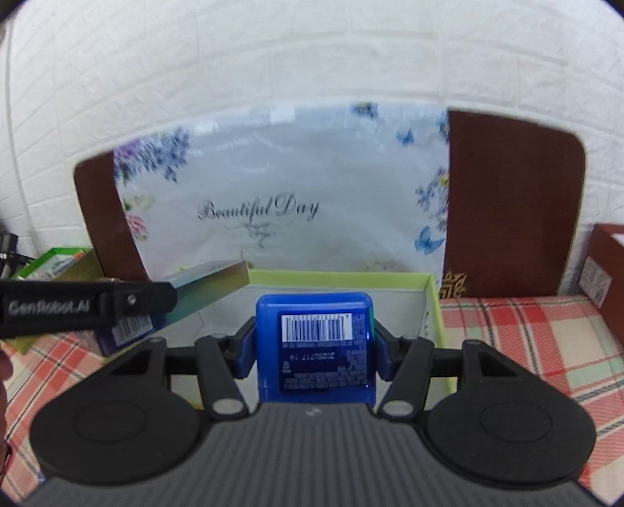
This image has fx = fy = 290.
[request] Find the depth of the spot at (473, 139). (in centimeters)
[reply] Approx. 27.8 cm.
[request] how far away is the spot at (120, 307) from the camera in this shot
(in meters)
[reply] Approx. 0.110 m.
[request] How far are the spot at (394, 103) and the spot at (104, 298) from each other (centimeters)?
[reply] Approx. 32.4 cm.
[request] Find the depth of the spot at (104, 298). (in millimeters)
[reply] Approx. 103 mm.
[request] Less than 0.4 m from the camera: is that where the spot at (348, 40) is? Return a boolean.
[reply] True
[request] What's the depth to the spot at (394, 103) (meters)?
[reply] Approx. 0.290 m.
